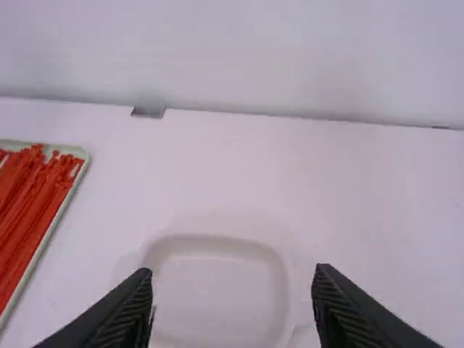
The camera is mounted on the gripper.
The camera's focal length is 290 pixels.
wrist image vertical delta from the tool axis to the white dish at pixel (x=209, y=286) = down 8.4 in
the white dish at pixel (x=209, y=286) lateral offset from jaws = left 1.2 in
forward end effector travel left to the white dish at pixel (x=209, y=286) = 7.7 in
